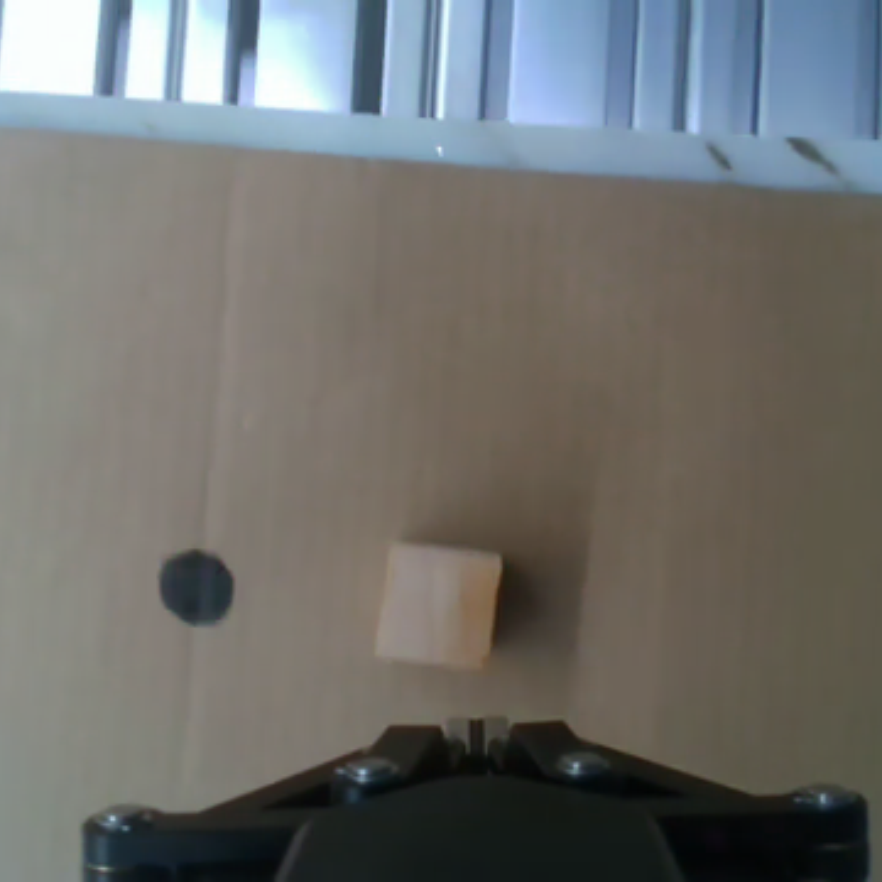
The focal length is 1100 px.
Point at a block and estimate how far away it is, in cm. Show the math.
Pixel: (444, 579)
Opposite edges: (431, 662), (447, 546)
Span in pixels = sqrt((447 - 431)^2 + (662 - 546)^2) = 117 px
Real span: about 3.1 cm
Distance = focal length * real span / span in pixels = 1100 * 3.1 / 117 = 29.1 cm
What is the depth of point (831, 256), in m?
0.329
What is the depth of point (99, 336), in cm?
31.6
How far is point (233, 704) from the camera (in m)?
0.309
